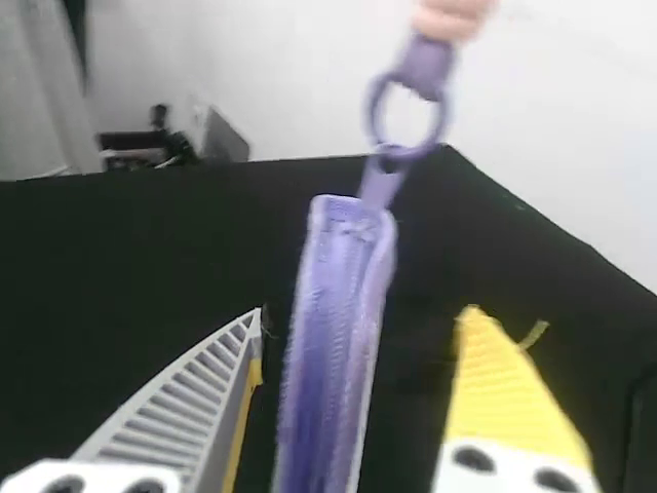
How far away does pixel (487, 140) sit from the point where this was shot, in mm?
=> 781 millimetres
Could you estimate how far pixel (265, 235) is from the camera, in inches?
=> 20.0 inches
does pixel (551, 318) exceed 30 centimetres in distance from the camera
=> yes
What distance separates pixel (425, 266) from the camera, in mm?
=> 531 millimetres
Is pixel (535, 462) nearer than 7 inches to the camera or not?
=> yes
